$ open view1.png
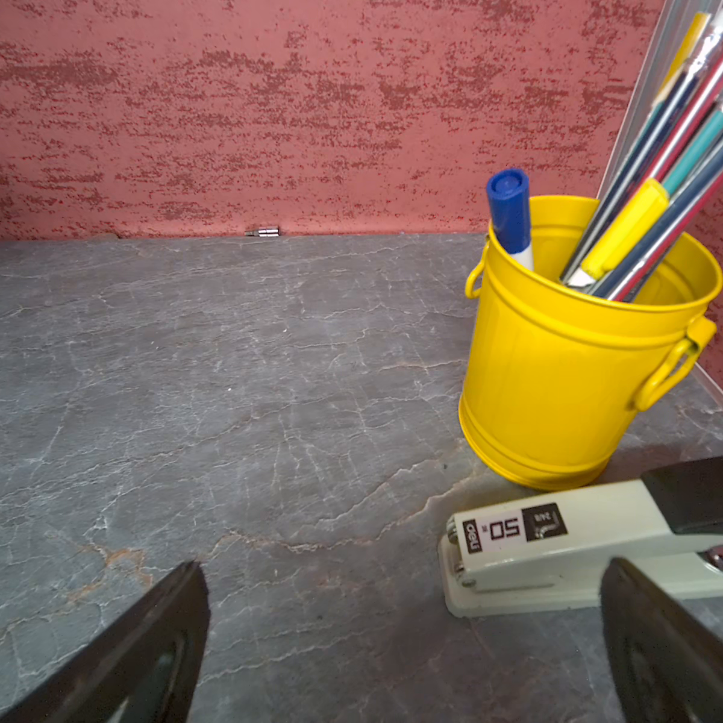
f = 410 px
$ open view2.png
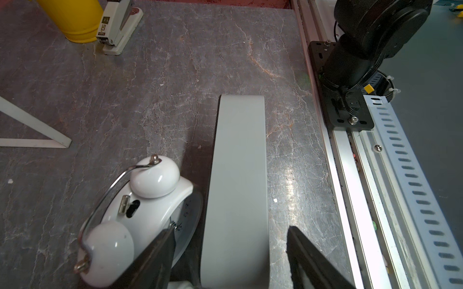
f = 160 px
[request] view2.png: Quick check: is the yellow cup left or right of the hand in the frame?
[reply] left
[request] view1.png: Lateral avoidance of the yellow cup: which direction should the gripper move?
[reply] left
